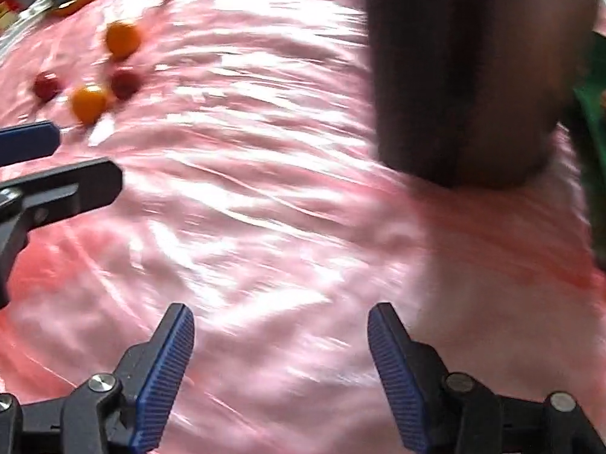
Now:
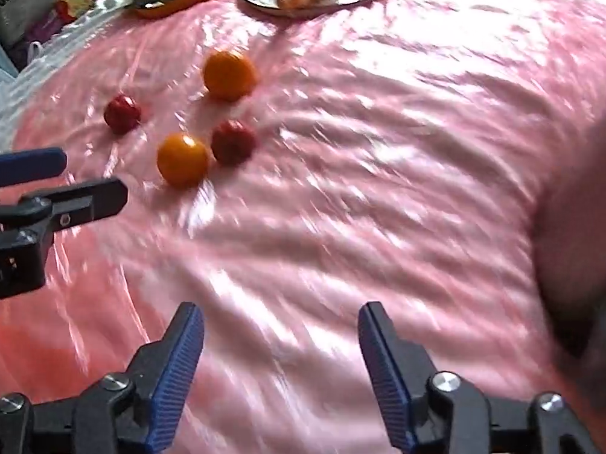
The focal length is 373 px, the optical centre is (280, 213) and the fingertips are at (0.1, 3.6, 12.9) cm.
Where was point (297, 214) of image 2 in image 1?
[167, 114]
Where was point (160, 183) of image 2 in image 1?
[76, 126]
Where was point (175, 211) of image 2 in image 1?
[86, 138]
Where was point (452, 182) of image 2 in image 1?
[289, 68]
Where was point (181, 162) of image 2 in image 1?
[87, 104]
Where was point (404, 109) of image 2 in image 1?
[253, 29]
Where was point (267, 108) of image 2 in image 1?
[151, 55]
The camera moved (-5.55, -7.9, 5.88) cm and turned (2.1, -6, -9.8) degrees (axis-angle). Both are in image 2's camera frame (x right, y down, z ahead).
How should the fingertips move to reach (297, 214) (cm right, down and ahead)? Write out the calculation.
Same point in image 1: (167, 114)
Lens distortion: too large to triangulate
Depth ~ 22.9 cm
Right of the camera = (x - centre x) * depth / focal length = (297 - 280) * 22.9 / 373 = 1.0 cm
Down from the camera = (y - centre y) * depth / focal length = (214 - 213) * 22.9 / 373 = 0.1 cm
From the fingertips = (right, down, depth) - fingertips = (1.0, 0.1, 22.9) - (0.1, 3.6, 12.9) = (0.9, -3.5, 10.0) cm
Is that point where the fingertips would close? no
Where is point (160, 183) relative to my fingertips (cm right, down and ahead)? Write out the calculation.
Same point in image 1: (76, 126)
Lens distortion: too large to triangulate
Depth ~ 27.7 cm
Right of the camera ~ -9.3 cm
Down from the camera ~ -2.3 cm
From the fingertips = (right, down, depth) - fingertips = (-9.3, -2.3, 27.7) - (0.1, 3.6, 12.9) = (-9.4, -5.9, 14.8) cm
Is that point where the fingertips would close? no
